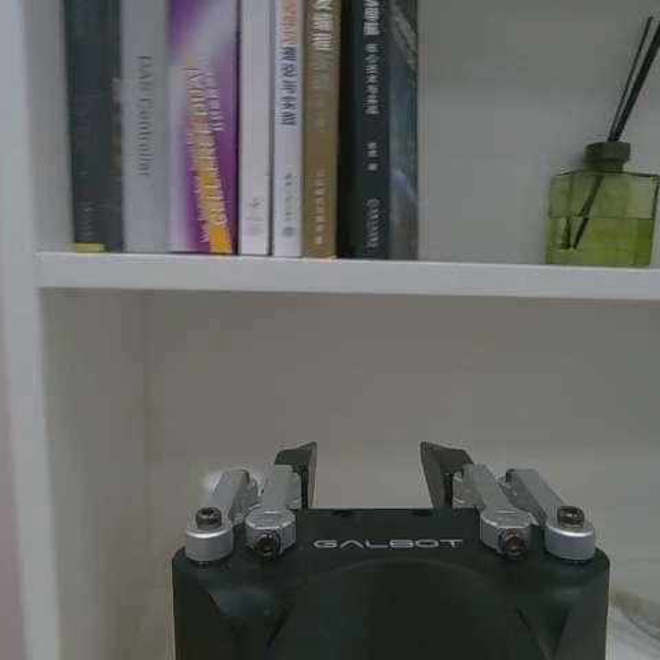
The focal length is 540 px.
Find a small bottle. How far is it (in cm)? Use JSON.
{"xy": [602, 205], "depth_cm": 51.3}
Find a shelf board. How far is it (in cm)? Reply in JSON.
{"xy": [58, 268], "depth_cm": 27.5}
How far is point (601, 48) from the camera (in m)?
0.526
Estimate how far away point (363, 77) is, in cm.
32.6
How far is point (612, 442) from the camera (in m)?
0.598
